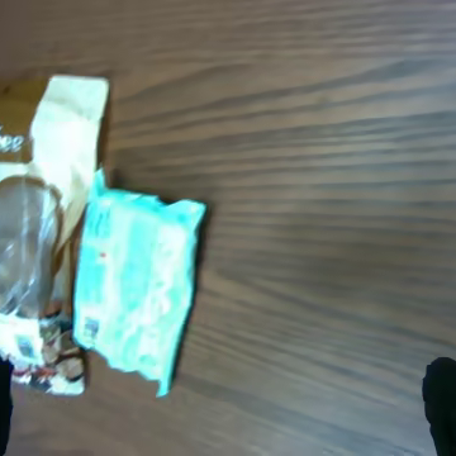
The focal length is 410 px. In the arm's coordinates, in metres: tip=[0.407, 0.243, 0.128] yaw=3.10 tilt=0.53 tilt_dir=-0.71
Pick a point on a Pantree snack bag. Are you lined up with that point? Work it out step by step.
Pantree snack bag: pixel (17, 126)
Where the gripper would land: (336, 268)
Offset right in the image ≈ -0.204 m
Offset up in the image ≈ 0.082 m
Image right, in the arm's axes = (cos(yaw), sin(yaw)) = (cos(3.10), sin(3.10)) = (-0.999, 0.042)
Image up, in the arm's axes = (-sin(yaw), cos(yaw)) = (-0.042, -0.999)
Move = offset right · image right + offset up · image up = -0.204 · (-0.999, 0.042) + 0.082 · (-0.042, -0.999) = (0.200, -0.090) m
Goal = tip + move = (0.407, 0.243) + (0.200, -0.090) = (0.607, 0.153) m
Length of the move = √(0.200² + (-0.090)²) = 0.219 m
Lined up (within 0.02 m)? 0.219 ≥ 0.02, so no
